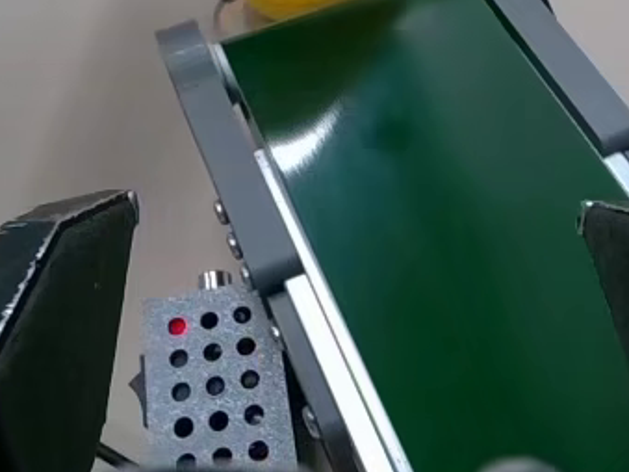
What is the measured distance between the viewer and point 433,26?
0.711 feet

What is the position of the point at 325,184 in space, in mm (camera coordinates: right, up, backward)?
(3, 14, -194)

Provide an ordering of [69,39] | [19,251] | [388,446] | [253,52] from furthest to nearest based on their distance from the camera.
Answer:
[69,39]
[253,52]
[388,446]
[19,251]

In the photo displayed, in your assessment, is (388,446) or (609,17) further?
(609,17)

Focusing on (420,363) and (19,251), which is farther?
(420,363)

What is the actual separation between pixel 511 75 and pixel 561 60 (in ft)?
0.048

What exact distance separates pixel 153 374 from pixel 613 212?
0.478 feet

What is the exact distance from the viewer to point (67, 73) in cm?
29.2

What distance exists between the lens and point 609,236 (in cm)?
9.5

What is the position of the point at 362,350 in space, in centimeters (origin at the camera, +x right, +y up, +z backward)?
(1.1, -2.6, -17.3)

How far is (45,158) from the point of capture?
0.274m

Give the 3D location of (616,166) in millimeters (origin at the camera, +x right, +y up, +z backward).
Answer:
(80, 18, -193)

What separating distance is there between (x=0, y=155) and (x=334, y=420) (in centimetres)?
18.0

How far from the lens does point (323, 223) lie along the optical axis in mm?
188

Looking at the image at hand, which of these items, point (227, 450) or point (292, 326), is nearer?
point (292, 326)

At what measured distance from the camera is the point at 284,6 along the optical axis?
27.4 cm

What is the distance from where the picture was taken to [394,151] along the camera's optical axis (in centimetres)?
19.8

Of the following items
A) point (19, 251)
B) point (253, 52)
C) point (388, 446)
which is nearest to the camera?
point (19, 251)

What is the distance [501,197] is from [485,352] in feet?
0.137

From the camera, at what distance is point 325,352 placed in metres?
0.173

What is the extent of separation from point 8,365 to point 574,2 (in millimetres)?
294

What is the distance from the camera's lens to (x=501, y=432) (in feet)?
0.537
